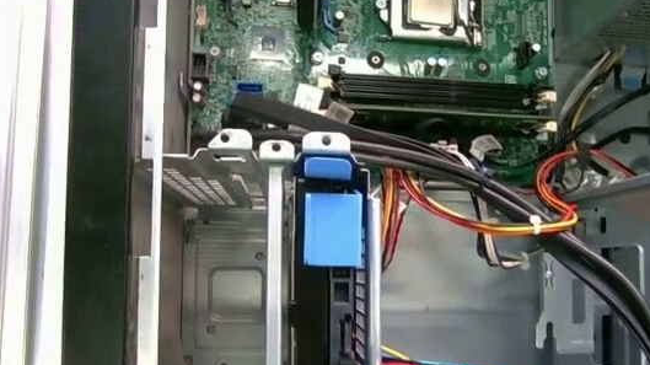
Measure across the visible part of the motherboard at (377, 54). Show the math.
Real size ≈ 24.4 cm
Edges: (192, 54), (549, 54)
Size in the image = 549 - 192 = 357 px
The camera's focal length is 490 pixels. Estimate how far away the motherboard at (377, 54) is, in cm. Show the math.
Depth = focal length · real size / size in the image = 490 · 24.4 / 357 = 33.5 cm
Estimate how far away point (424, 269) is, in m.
0.338
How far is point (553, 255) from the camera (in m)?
0.254
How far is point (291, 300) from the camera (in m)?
0.177
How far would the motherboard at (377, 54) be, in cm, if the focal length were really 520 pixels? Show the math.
Depth = focal length · real size / size in the image = 520 · 24.4 / 357 = 35.5 cm
